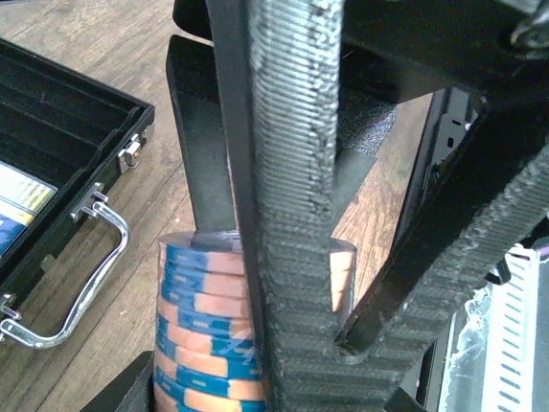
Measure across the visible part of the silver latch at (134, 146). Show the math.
Real size ≈ 4.2 cm
Edge pixels: (121, 172), (144, 128)
Apparent size = √((144 − 121)² + (172 − 128)²) = 50 px
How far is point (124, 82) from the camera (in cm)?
36.1
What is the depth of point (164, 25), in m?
0.413
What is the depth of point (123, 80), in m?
0.363
